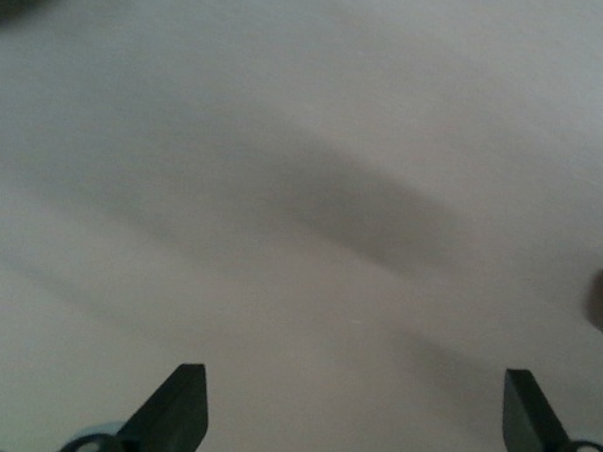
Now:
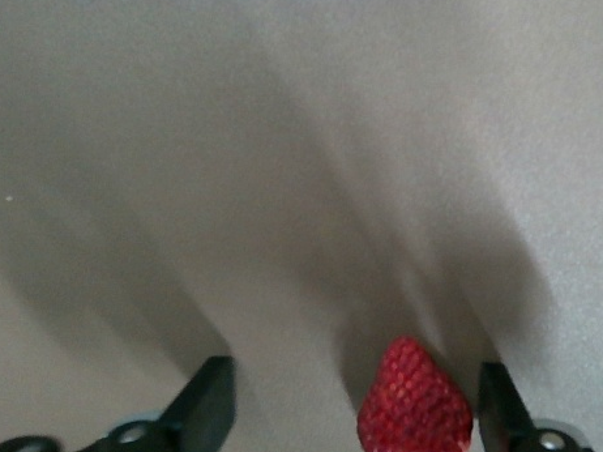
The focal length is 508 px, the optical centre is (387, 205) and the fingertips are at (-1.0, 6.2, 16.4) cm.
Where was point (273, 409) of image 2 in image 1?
[558, 360]
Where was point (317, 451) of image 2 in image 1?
[599, 370]
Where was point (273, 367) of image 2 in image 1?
[545, 337]
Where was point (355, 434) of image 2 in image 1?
out of view
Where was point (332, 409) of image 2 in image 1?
[594, 342]
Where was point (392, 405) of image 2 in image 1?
out of view
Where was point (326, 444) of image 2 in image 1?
[602, 364]
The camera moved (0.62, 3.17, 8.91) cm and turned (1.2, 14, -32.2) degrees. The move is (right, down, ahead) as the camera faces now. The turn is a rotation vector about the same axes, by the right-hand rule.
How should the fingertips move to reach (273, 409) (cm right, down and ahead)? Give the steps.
Match in image 1: (558, 360)
Lens distortion: small
Corrected for the turn = (558, 360) rotated by (-1.2, -14, 32.2) degrees = (327, 399)
Parallax in x = 327 - 273 = 54 px
Pixels from centre = 327 - 387 = -60 px
Depth = (focal length × move right - pixels from centre × move ahead) / parallax = (508 × 0.62 - (-60) × 8.91) / 54 = (314.96 - (-534.6)) / 54 = 849.56 / 54 = 15.7 cm
Right of the camera = (x - centre x) × depth / focal length = (273 - 387) × 15.7 / 508 = -3.5 cm
Down from the camera = (y - centre y) × depth / focal length = (409 - 205) × 15.7 / 508 = 6.3 cm
Offset = (right, down, depth) - fingertips = (-3.5, 6.3, 15.7) - (-1.0, 6.2, 16.4) = (-2.5, 0.1, -0.7) cm
If I closed now, would that point be between the fingertips? maybe
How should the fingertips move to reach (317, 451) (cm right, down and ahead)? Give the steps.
Match in image 1: (599, 370)
Lens distortion: small
Corrected for the turn = (599, 370) rotated by (-1.2, -14, 32.2) degrees = (356, 425)
Parallax in x = 356 - 317 = 39 px
Pixels from centre = 356 - 387 = -31 px
Depth = (focal length × move right - pixels from centre × move ahead) / parallax = (508 × 0.62 - (-31) × 8.91) / 39 = (314.96 - (-276.21)) / 39 = 591.17 / 39 = 15.2 cm
Right of the camera = (x - centre x) × depth / focal length = (317 - 387) × 15.2 / 508 = -2.1 cm
Down from the camera = (y - centre y) × depth / focal length = (451 - 205) × 15.2 / 508 = 7.4 cm
Offset = (right, down, depth) - fingertips = (-2.1, 7.4, 15.2) - (-1.0, 6.2, 16.4) = (-1.1, 1.2, -1.2) cm
If I closed now, would that point be between the fingertips? maybe
